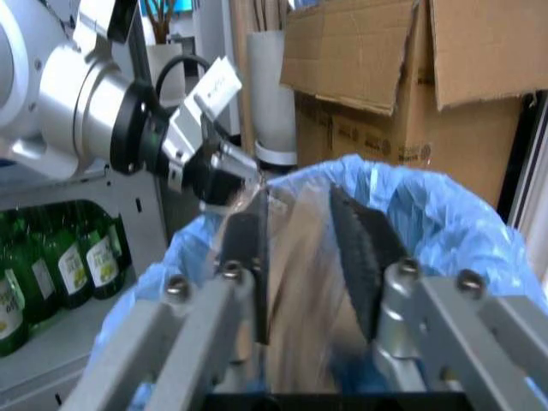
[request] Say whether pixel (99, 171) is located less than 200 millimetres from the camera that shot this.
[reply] nope
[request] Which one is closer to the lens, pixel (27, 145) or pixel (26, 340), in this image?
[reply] pixel (27, 145)
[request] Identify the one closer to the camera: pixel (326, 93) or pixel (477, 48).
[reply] pixel (477, 48)
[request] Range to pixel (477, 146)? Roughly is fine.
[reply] 627 millimetres
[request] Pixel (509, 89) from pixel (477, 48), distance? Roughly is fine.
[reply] 93 millimetres
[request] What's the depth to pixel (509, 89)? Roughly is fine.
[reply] 519 millimetres
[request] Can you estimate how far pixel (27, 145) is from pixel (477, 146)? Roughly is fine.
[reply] 789 millimetres
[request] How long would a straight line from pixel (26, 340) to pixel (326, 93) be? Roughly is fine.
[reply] 770 millimetres
